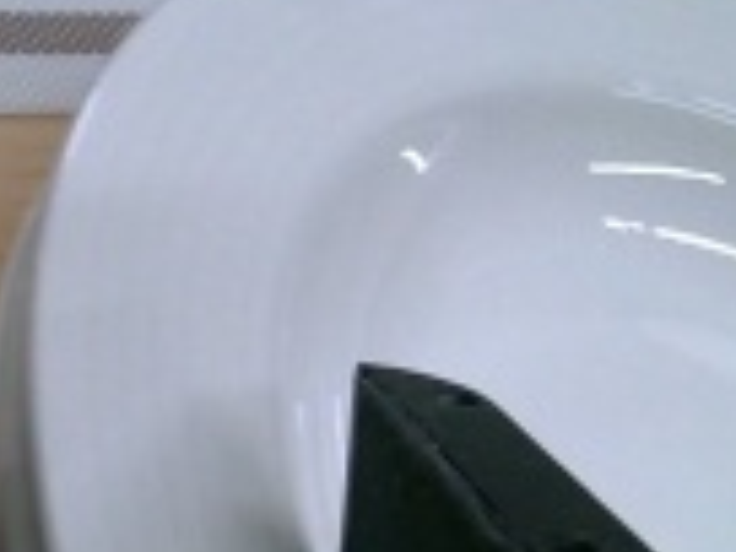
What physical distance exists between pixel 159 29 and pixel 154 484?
0.060 m

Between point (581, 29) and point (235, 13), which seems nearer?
point (235, 13)

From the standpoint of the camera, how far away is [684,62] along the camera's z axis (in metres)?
0.200

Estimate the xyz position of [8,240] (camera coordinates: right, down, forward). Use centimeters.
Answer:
(-5.6, -0.6, 17.9)

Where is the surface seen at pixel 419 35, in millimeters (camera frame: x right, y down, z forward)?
(6, -32, 170)

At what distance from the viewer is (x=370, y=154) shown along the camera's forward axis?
148 millimetres

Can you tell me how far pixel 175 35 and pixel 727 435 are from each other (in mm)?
105

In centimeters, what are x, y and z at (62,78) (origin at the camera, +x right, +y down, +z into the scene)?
(-5.4, -3.6, 20.8)

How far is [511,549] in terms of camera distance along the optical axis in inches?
2.89

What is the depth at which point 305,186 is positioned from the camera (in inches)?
5.13

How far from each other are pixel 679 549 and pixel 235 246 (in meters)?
0.092

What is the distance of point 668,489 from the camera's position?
0.181 m

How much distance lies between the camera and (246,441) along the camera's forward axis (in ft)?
0.327

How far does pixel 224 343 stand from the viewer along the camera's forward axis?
0.342 feet

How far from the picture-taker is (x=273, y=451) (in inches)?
3.97

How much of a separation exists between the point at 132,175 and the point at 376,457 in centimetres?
3.9

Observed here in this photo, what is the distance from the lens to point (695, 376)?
19.3 cm

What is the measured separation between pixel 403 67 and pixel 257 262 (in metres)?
0.055
